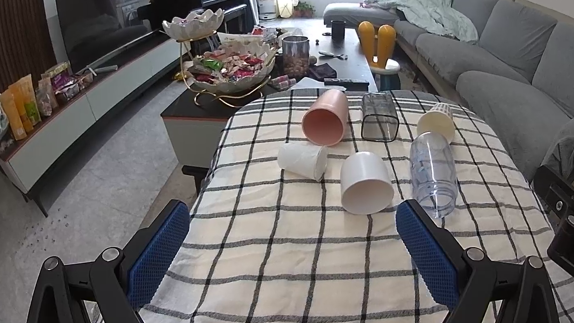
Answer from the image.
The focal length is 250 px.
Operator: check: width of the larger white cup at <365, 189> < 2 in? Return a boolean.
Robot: false
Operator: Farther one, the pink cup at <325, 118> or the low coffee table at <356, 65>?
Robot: The farther one is the low coffee table.
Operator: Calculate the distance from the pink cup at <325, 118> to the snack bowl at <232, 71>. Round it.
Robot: Roughly 0.42 m in a straight line.
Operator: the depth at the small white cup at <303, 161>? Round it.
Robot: It's 0.35 m away.
